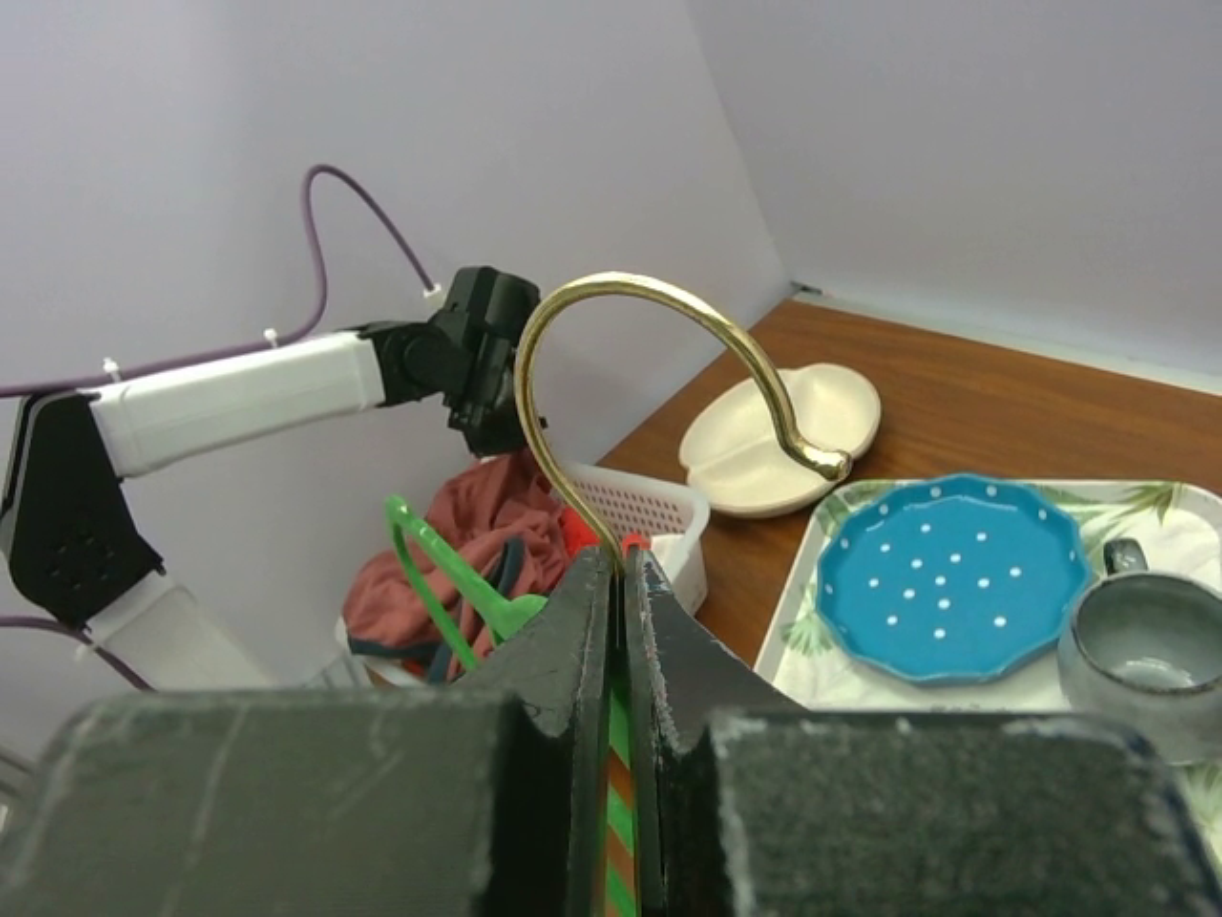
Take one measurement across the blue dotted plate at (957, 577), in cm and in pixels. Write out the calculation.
Actual size ≈ 19.4 cm
Opposite edges: (820, 577), (1091, 577)
Size in pixels = 1091 − 820 = 271 px
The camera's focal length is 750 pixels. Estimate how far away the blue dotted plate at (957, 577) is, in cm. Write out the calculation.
Depth = focal length × actual size / size in pixels = 750 × 19.4 / 271 = 53.7 cm
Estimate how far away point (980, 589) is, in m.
0.556
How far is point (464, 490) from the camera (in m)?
0.751
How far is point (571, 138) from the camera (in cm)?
82.1
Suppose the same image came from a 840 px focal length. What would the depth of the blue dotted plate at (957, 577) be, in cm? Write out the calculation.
Depth = focal length × actual size / size in pixels = 840 × 19.4 / 271 = 60.1 cm
